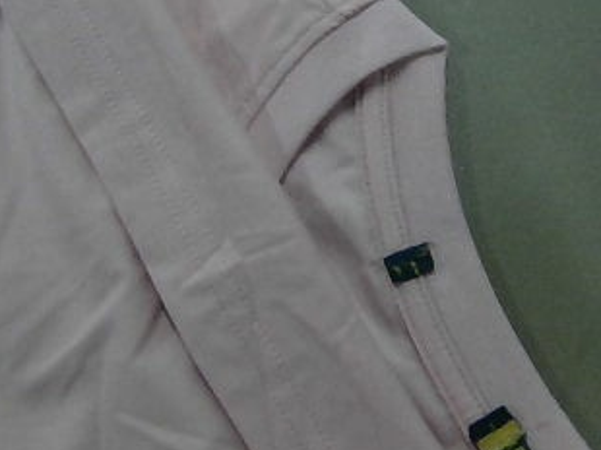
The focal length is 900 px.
Operator: How far away does the spot at column 220, row 222 sit from the point where this was shot?
Robot: ~24.4 cm
Operator: camera to the spot at column 569, row 361 distance pls
Robot: ~23.3 cm
Operator: Camera-to-spot at column 315, row 276 range?
Robot: ~24.0 cm
Operator: Calculate the distance from the spot at column 528, row 241 to the spot at column 220, row 222.
Robot: ~8.2 cm
